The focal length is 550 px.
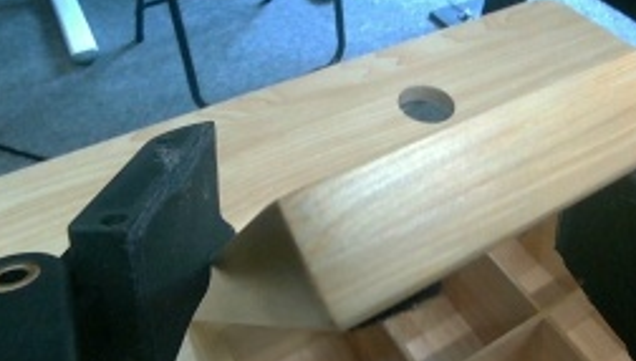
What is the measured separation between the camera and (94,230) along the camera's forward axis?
0.229 ft

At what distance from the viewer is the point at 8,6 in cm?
159.7

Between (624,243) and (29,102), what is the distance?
57.96 inches

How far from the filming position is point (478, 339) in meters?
0.322

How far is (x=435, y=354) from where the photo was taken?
316mm

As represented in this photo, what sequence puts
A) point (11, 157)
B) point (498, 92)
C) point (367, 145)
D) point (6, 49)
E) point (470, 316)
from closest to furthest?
point (470, 316) → point (367, 145) → point (498, 92) → point (11, 157) → point (6, 49)

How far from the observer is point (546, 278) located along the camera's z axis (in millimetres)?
354

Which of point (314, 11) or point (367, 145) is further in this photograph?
point (314, 11)

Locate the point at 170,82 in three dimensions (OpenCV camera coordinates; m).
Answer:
(-0.373, -0.251, 1.393)

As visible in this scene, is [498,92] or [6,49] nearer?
[498,92]

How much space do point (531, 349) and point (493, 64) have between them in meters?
0.313

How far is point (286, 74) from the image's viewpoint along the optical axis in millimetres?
1420

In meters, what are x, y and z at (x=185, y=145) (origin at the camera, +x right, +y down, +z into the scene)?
(-0.022, -0.006, 0.092)

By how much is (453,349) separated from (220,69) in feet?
4.019

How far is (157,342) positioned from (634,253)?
0.230 feet

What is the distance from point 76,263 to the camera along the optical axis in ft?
0.236

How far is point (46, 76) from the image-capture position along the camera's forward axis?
1398mm

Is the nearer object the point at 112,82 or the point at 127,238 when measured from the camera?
the point at 127,238

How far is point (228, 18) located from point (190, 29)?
0.373 feet

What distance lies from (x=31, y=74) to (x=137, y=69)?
26.3 centimetres

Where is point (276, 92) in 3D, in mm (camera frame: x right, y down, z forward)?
(-36, -77, 476)

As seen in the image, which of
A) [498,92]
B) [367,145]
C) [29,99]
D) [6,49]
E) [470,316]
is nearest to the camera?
[470,316]

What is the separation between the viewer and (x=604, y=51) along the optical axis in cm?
53.1
